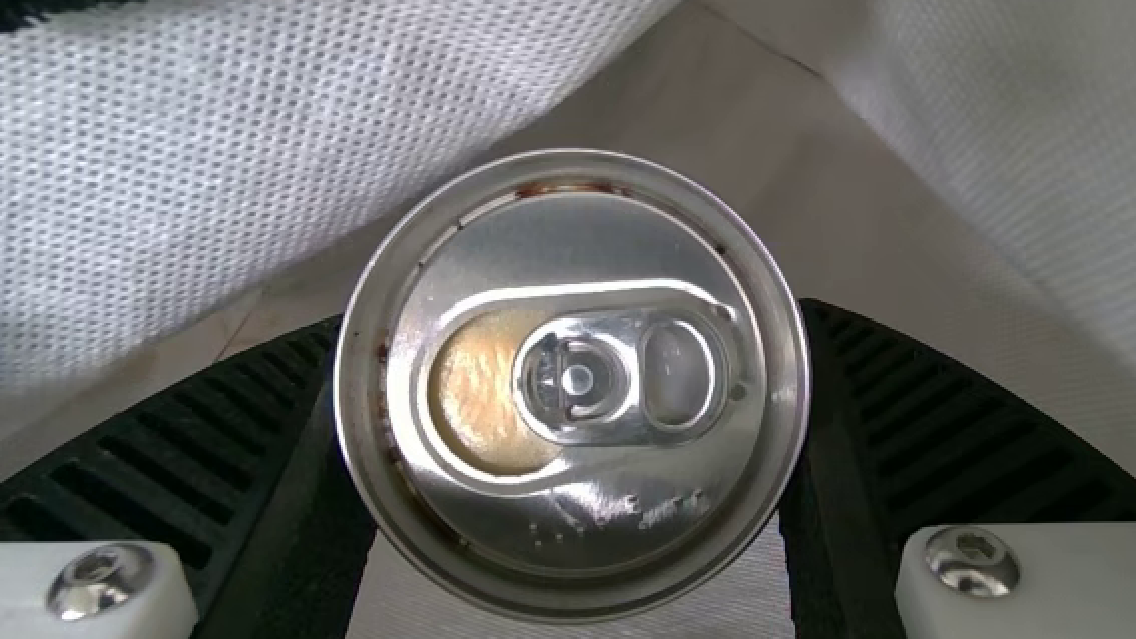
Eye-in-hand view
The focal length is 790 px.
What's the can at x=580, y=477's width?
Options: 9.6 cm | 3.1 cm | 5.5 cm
5.5 cm
